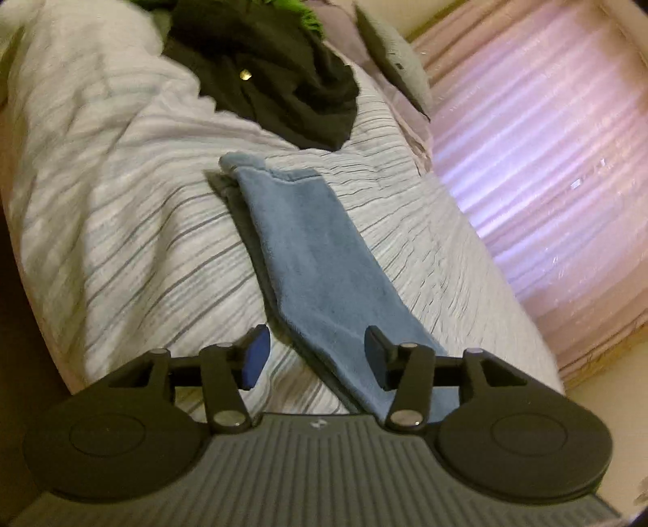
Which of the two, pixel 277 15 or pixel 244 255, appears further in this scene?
pixel 277 15

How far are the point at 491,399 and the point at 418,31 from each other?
2.23 m

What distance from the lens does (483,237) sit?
5.612 feet

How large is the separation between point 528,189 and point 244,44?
6.028 ft

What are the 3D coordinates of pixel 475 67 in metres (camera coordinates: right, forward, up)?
(0.965, 1.411, 1.218)

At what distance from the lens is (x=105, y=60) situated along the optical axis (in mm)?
140

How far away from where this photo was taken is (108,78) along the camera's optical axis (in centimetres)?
14.2

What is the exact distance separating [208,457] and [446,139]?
196.5 centimetres

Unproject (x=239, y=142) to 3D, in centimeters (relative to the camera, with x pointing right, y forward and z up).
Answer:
(-7.5, 26.0, 11.3)

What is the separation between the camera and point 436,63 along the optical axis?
4.966 feet

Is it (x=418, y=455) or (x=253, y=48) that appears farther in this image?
(x=253, y=48)

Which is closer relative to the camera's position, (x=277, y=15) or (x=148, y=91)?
(x=148, y=91)

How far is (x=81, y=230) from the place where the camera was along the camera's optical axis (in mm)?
118

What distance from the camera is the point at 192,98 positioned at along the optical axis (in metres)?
0.22

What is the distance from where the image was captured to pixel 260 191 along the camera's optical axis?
0.19 meters

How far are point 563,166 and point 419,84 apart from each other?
1.25 m

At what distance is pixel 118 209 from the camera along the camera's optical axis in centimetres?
13.2

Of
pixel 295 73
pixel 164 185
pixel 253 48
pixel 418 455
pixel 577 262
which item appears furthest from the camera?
pixel 577 262

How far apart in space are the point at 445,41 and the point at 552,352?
2.24 meters

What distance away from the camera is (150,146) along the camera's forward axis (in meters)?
0.16

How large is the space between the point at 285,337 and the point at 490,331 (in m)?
0.63

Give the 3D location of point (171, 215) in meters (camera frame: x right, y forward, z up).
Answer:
(-0.079, 0.146, 0.025)

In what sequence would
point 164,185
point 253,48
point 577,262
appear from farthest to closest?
point 577,262
point 253,48
point 164,185
